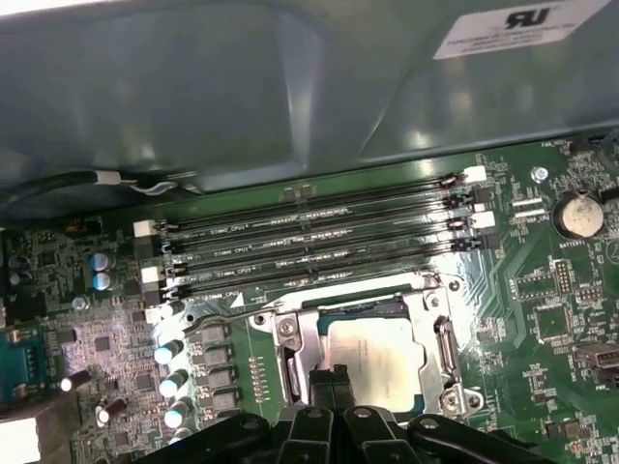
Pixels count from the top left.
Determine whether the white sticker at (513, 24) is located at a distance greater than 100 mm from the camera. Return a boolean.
false

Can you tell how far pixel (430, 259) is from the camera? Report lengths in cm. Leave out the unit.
18.3

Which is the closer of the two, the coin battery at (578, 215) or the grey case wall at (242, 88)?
grey case wall

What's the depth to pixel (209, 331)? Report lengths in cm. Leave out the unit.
17.4

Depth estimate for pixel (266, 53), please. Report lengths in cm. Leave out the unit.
7.5

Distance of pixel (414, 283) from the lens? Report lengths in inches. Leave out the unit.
7.1

